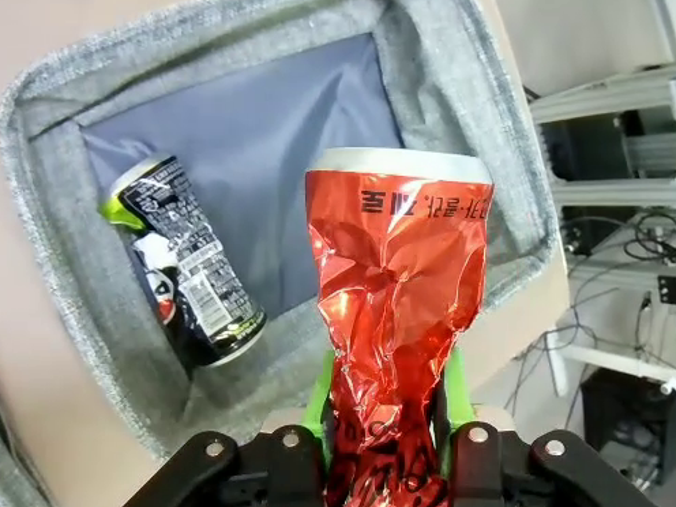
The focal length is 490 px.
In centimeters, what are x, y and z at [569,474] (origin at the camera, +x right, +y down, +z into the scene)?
(4.7, 4.6, 8.8)

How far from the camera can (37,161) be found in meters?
0.23

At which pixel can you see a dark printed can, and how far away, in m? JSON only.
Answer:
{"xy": [188, 262], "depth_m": 0.252}

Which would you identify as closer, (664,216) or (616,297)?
(664,216)

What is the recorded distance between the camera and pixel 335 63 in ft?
1.06

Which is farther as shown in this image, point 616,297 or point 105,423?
point 616,297

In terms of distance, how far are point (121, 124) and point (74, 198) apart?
5.0 centimetres

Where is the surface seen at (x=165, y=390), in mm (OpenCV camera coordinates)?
(-105, 83, 280)

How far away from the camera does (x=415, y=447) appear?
128mm

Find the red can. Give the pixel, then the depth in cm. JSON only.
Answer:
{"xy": [397, 312], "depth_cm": 12.8}

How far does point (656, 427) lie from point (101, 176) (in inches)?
91.98

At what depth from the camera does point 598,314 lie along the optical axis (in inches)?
76.01

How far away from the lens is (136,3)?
265mm

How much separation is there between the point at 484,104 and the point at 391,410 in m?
0.24

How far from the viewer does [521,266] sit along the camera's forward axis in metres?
0.32

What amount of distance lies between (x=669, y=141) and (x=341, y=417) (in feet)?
5.82

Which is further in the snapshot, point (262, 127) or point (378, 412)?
point (262, 127)

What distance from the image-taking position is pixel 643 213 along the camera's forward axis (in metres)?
1.45

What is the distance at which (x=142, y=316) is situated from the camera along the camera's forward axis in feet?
0.90
